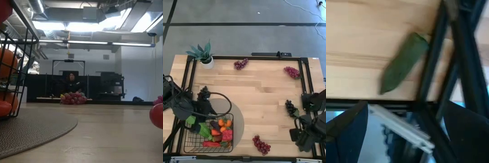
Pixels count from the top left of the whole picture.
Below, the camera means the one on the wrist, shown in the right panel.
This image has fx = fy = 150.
remaining fingertip advance to the green bean pod at pixel x=402, y=63 (millimeters):
146
